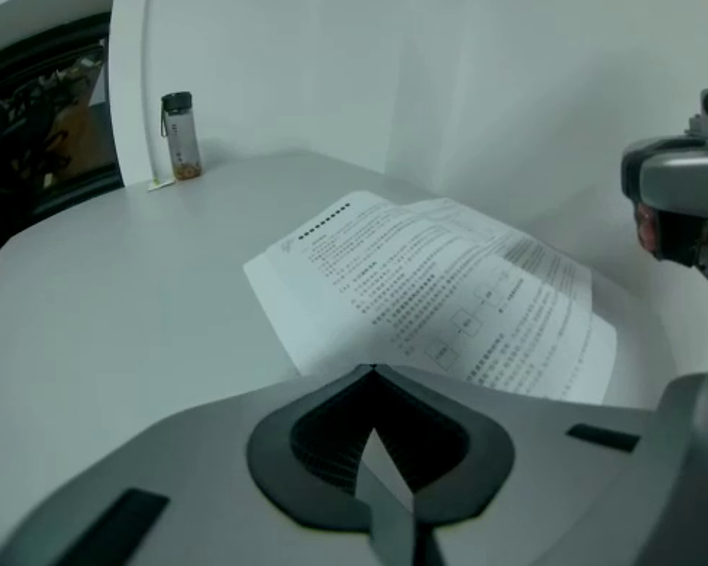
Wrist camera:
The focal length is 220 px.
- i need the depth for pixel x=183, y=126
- 0.351 m
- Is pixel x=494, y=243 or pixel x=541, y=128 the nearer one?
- pixel x=494, y=243
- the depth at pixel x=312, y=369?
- 0.133 m
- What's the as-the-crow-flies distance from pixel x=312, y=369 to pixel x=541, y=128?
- 0.686 m
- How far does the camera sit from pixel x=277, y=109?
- 0.559 m
